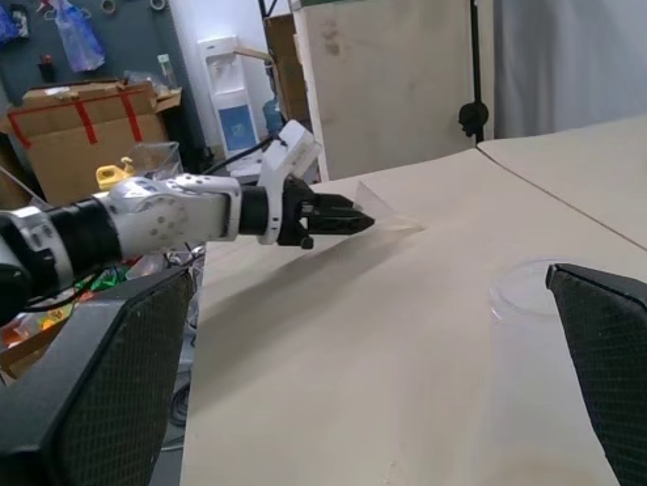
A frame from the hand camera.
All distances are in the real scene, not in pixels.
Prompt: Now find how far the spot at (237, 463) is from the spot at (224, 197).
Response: approximately 22.6 cm

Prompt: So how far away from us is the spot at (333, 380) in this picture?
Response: approximately 34.8 cm

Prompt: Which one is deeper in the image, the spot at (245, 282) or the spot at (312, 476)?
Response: the spot at (245, 282)

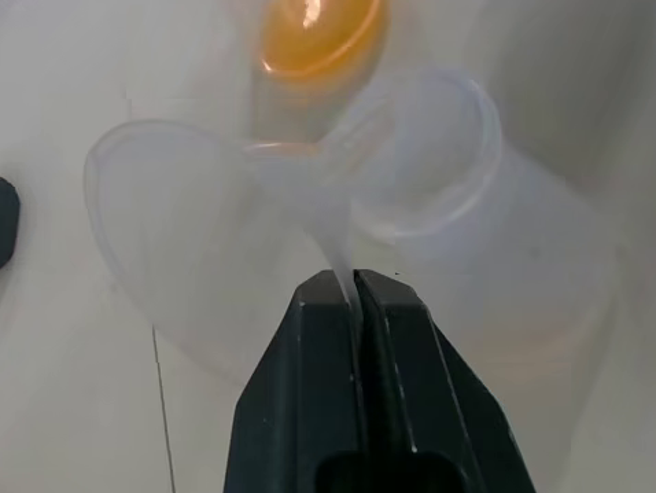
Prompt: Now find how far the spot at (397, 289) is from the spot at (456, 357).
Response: approximately 1.7 cm

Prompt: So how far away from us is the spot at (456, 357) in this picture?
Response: approximately 7.0 cm

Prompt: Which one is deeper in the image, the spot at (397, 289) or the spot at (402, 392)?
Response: the spot at (397, 289)

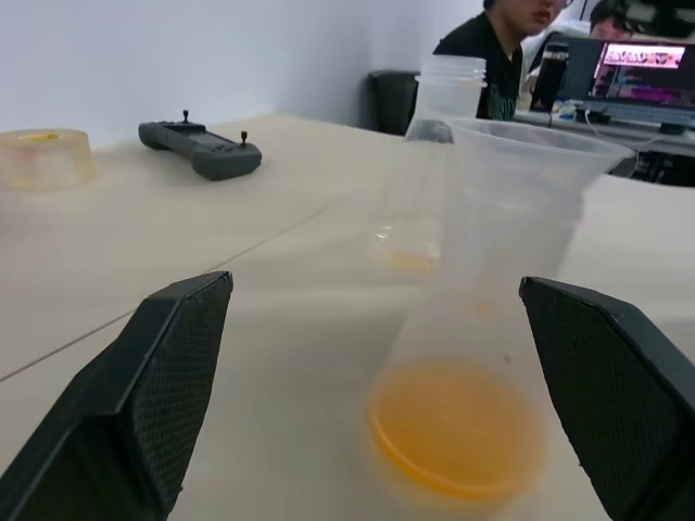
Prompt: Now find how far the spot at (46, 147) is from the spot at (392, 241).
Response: approximately 38.4 cm

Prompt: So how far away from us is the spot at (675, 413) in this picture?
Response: approximately 5.6 cm

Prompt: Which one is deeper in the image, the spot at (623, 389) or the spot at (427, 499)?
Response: the spot at (427, 499)

